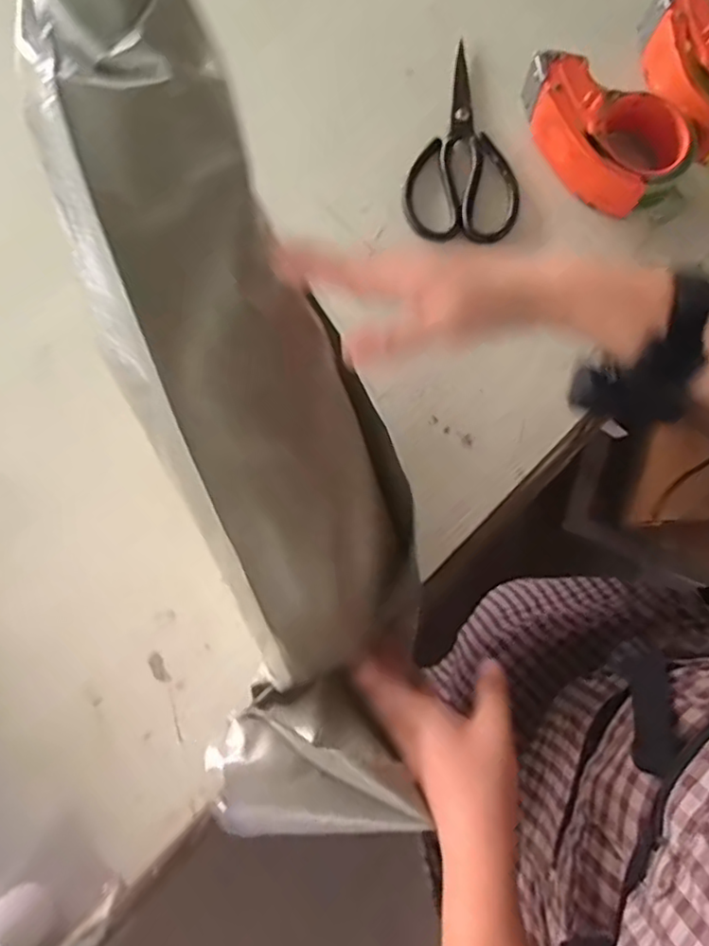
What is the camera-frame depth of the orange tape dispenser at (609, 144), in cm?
58.5
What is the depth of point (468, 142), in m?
0.602
